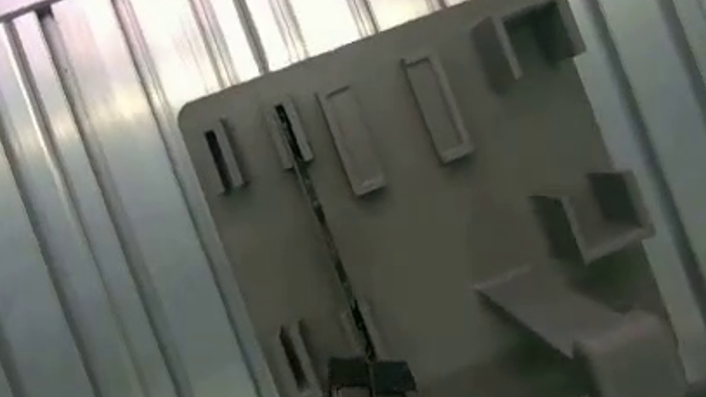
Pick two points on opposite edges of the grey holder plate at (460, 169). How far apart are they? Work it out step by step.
Actual span ~ 19.9 cm
Opposite edges: (252, 318), (631, 179)
Span in the image = sqrt((631 - 252)**2 + (318 - 179)**2) = 404 px
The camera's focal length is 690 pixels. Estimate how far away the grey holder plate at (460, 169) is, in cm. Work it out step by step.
Depth = focal length * actual span / span in the image = 690 * 19.9 / 404 = 34.0 cm
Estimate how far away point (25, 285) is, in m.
0.357
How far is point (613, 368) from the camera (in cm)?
22.1
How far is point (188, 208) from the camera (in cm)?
36.2
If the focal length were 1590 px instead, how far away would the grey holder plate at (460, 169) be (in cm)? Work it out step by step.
Depth = focal length * actual span / span in the image = 1590 * 19.9 / 404 = 78.3 cm
